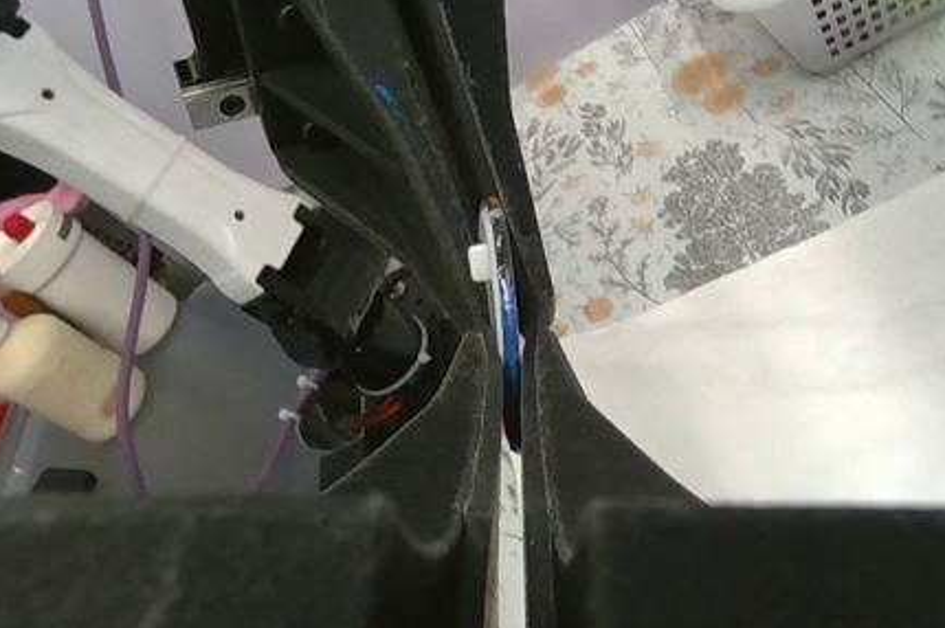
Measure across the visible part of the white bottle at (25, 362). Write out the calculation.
Real size ≈ 7.8 cm
Edge pixels: (6, 399), (50, 315)
Size in pixels = sqrt((50 - 6)^2 + (399 - 315)^2) = 95 px
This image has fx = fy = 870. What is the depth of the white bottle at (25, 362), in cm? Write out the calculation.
Depth = focal length * real size / size in pixels = 870 * 7.8 / 95 = 71.4 cm
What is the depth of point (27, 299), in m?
0.78
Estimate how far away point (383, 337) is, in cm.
58.7
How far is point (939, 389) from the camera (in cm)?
41.5
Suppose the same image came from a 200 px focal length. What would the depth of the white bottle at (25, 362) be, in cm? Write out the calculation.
Depth = focal length * real size / size in pixels = 200 * 7.8 / 95 = 16.4 cm
